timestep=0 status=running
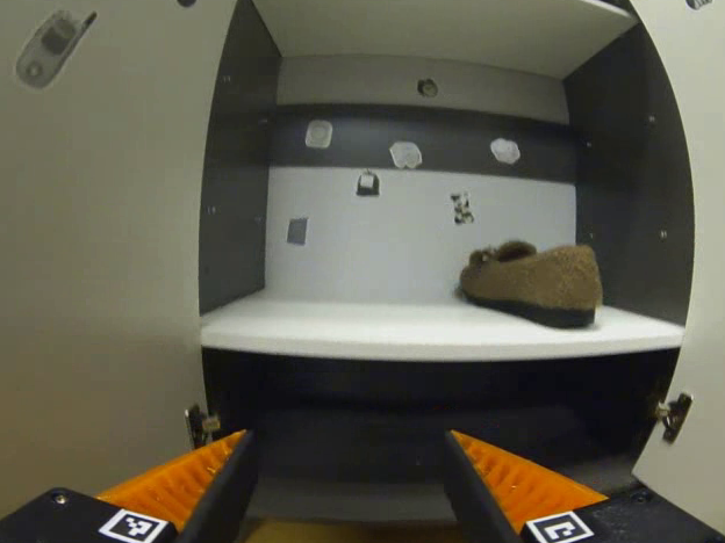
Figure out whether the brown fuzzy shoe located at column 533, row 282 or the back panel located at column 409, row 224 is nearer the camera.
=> brown fuzzy shoe
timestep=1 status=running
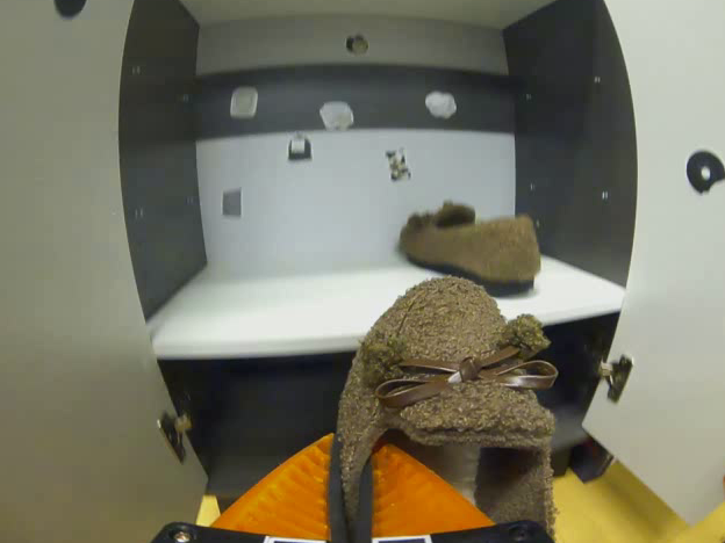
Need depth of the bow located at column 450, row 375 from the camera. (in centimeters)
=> 13.4
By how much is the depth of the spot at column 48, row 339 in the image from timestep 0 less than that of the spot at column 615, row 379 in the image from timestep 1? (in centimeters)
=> 19.9
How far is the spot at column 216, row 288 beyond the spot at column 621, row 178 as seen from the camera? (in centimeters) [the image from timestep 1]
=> 9.5
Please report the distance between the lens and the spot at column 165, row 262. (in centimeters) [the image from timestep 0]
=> 21.8
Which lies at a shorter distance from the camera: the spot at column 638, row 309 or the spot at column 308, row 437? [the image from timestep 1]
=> spot at column 638, row 309
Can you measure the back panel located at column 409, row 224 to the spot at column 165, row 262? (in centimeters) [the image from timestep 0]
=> 37.6
